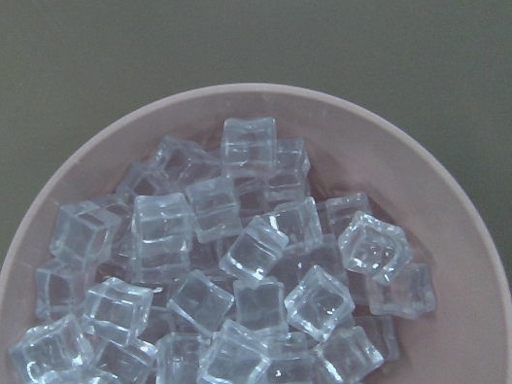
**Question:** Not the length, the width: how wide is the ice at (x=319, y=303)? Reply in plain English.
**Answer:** Around 2.5 cm across.

